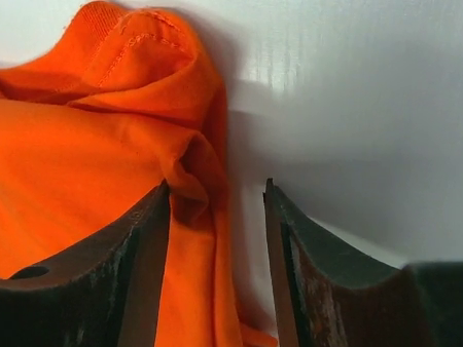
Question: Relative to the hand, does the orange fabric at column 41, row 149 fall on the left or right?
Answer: Left

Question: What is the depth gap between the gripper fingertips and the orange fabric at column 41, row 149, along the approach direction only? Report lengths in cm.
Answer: 3.5 centimeters

